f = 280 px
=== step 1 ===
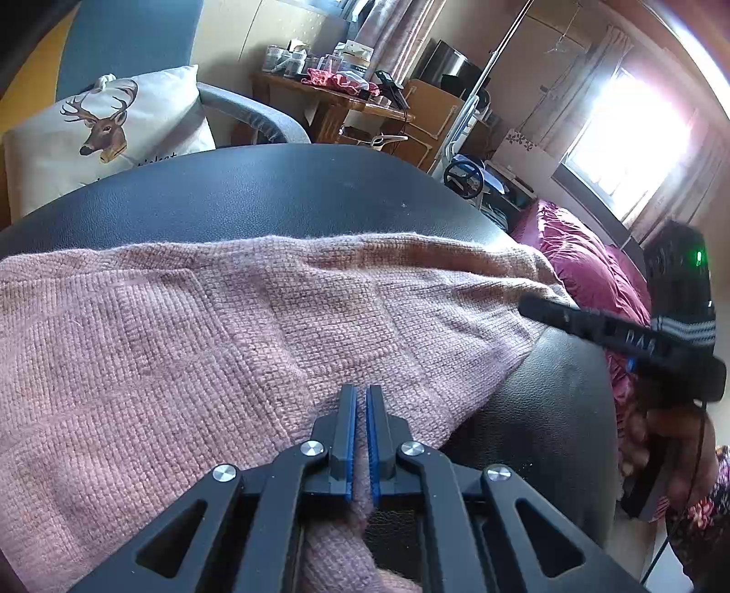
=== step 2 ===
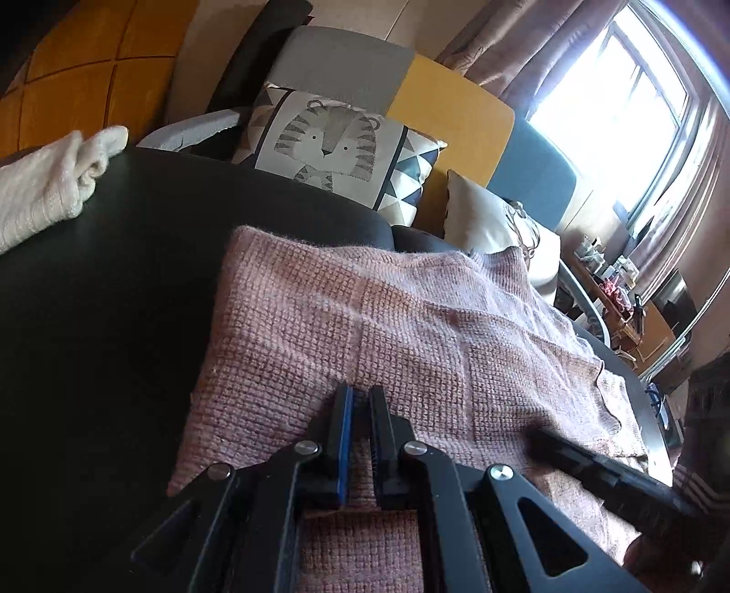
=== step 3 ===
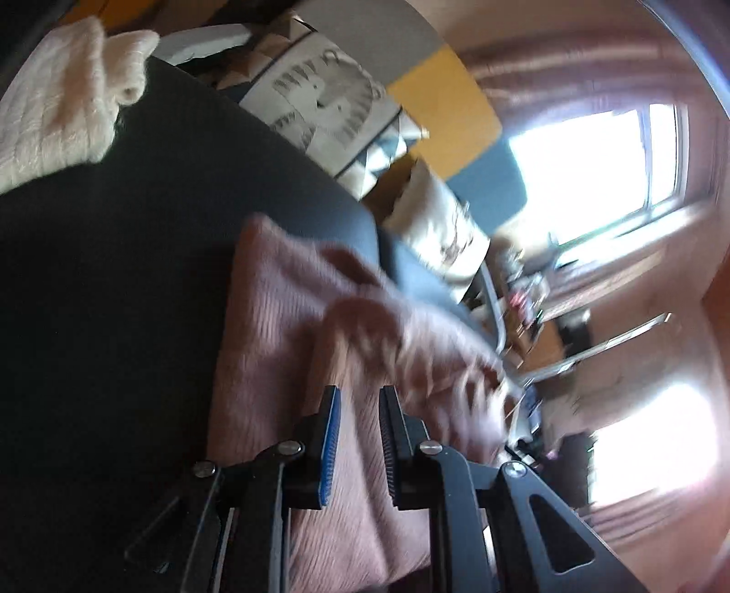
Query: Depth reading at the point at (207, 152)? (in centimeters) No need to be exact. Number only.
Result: 17
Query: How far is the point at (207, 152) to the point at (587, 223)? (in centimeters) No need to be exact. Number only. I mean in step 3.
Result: 216
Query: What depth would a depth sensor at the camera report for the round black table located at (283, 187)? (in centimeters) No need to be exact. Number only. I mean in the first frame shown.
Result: 22
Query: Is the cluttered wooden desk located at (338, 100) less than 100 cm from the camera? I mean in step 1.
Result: Yep.
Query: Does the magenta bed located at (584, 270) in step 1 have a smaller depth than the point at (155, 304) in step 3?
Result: Nope.
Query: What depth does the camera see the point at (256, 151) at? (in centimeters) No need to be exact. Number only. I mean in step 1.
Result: 25
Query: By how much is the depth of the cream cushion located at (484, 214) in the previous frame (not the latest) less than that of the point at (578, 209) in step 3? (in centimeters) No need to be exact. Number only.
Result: 61
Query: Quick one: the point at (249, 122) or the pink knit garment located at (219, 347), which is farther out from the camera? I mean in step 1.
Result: point at (249, 122)
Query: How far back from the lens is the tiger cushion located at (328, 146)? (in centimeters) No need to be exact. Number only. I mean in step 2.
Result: 58
